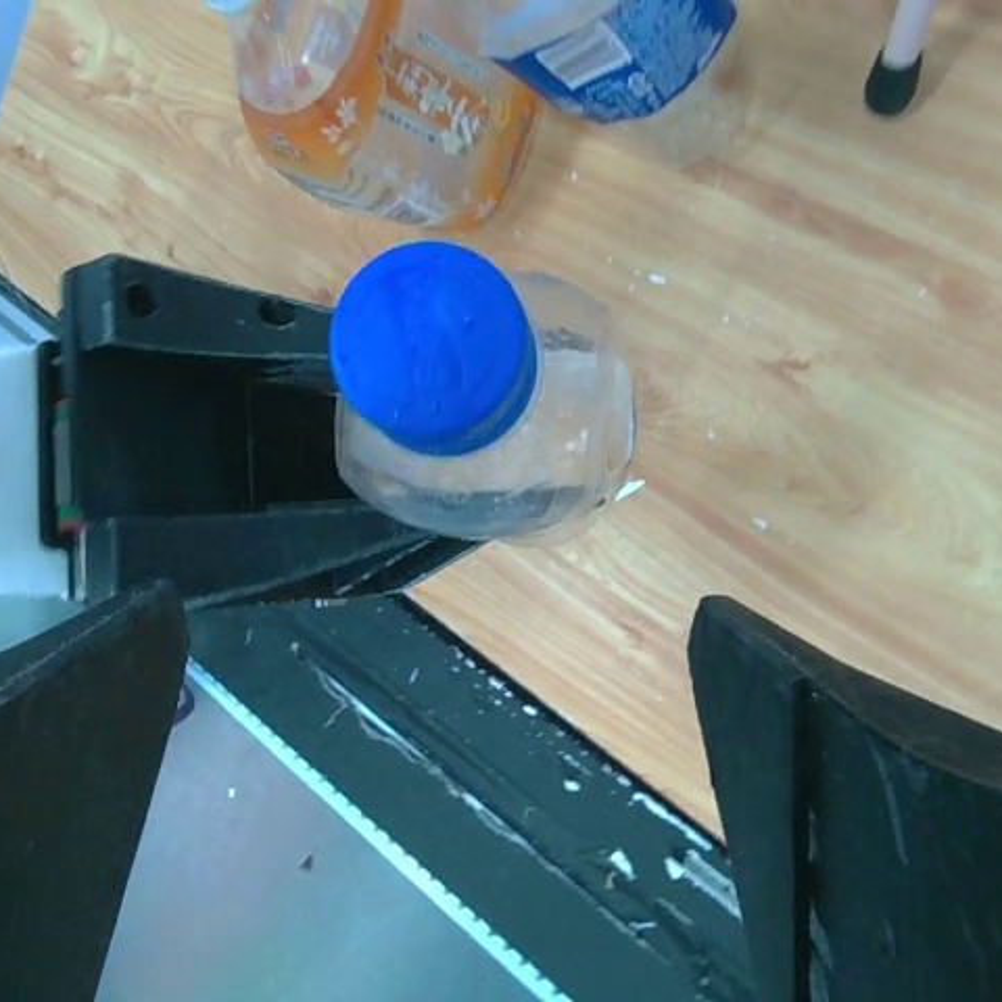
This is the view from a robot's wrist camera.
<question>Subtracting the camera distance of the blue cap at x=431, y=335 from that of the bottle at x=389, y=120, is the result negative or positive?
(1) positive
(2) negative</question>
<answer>1</answer>
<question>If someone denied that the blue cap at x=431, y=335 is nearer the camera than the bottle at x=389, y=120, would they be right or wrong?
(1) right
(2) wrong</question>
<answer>2</answer>
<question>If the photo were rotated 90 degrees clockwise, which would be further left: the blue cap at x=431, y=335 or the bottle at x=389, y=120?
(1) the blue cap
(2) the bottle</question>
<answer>1</answer>
